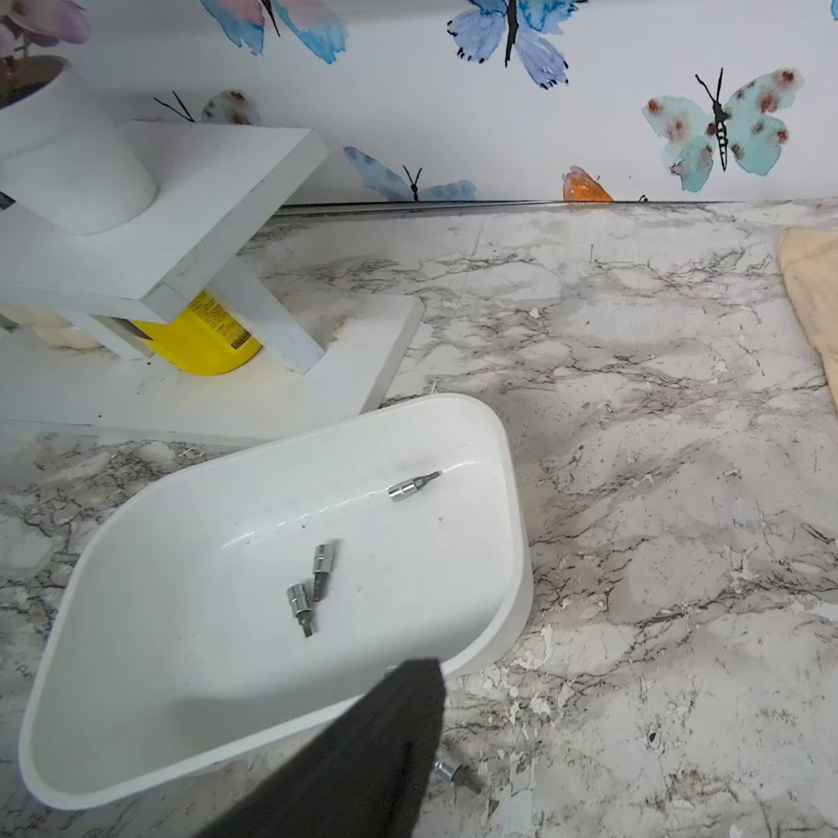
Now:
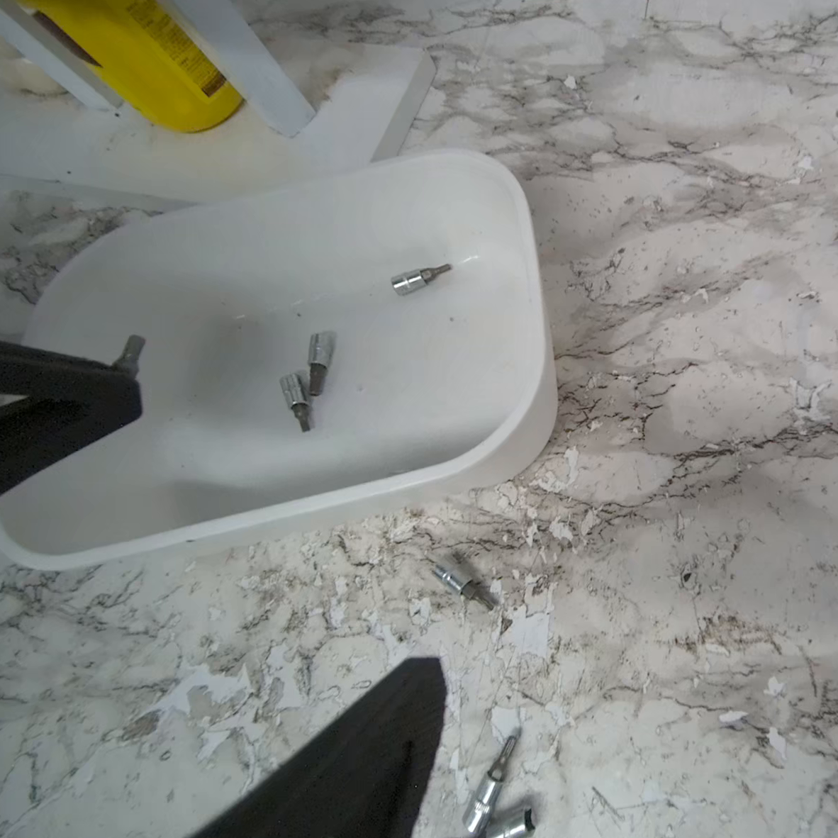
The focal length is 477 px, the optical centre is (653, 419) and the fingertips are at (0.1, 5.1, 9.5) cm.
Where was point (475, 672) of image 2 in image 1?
out of view
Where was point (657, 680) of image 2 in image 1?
out of view
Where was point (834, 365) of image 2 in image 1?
[758, 530]
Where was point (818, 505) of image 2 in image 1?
[756, 655]
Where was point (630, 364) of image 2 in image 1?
[593, 545]
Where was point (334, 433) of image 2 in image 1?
[334, 635]
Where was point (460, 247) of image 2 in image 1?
[447, 458]
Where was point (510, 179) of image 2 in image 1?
[488, 407]
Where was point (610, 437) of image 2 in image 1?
[580, 612]
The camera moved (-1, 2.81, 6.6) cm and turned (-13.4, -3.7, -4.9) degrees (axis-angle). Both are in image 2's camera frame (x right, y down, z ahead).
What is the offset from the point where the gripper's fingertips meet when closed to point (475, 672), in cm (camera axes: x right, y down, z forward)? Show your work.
Match in image 1: out of view, so can't triangulate
Depth ~ 22.3 cm
Right of the camera ~ -8.4 cm
Down from the camera ~ 11.1 cm
Offset = (right, down, depth) - fingertips = (-8.4, 11.1, 22.3) - (0.1, 5.1, 9.5) = (-8.5, 6.0, 12.8) cm
Between the fingers? no
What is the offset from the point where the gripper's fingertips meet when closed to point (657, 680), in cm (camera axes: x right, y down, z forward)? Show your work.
Match in image 1: out of view, so can't triangulate
Depth ~ 21.7 cm
Right of the camera ~ 0.2 cm
Down from the camera ~ 11.1 cm
Offset = (right, down, depth) - fingertips = (0.2, 11.1, 21.7) - (0.1, 5.1, 9.5) = (0.1, 6.0, 12.2) cm
Between the fingers? no
